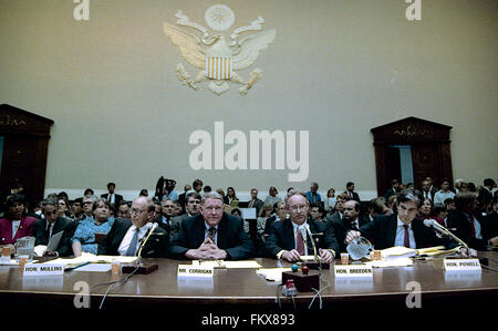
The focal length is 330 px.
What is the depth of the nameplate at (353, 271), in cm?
164.2
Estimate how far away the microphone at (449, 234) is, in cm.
212.3
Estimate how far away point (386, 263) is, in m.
2.00
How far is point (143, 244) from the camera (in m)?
1.77
